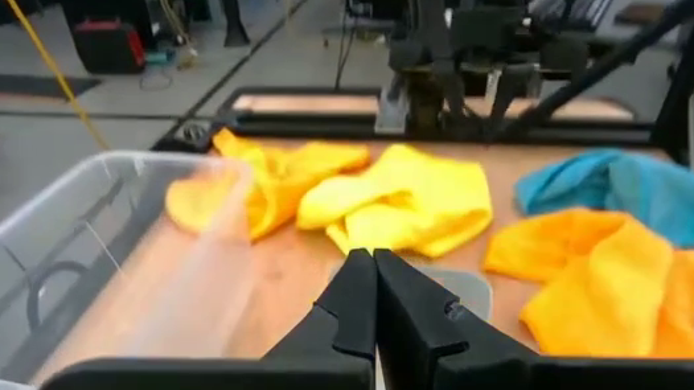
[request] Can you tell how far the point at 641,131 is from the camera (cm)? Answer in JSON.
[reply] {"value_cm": 68.6}
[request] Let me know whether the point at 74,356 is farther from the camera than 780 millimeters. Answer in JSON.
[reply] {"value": false}
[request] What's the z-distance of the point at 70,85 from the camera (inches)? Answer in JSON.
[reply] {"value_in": 136.2}
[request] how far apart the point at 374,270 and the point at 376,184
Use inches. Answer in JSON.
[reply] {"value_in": 17.2}
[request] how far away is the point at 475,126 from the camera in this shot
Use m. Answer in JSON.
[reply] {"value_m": 0.715}
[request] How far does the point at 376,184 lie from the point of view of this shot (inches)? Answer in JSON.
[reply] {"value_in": 20.6}
